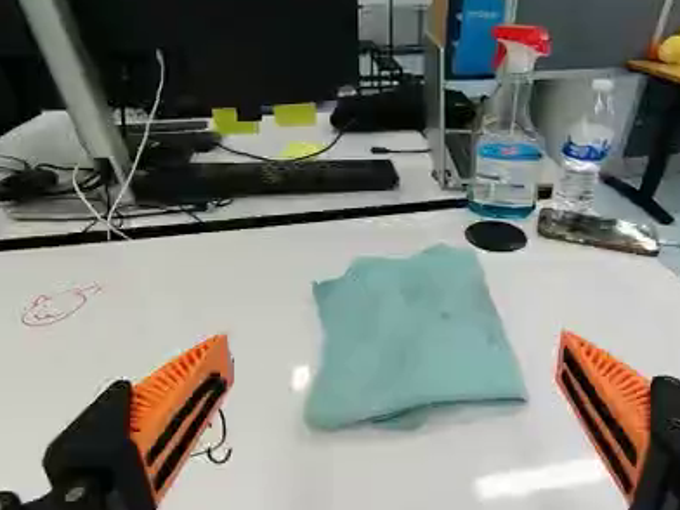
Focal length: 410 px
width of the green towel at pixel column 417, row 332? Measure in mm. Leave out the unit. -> 190
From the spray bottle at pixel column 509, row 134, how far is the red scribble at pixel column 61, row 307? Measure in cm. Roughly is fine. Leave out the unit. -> 61
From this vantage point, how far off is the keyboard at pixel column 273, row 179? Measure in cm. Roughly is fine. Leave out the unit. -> 71
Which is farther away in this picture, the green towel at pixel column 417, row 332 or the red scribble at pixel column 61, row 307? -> red scribble
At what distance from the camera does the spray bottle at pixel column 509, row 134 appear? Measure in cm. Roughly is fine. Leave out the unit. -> 59
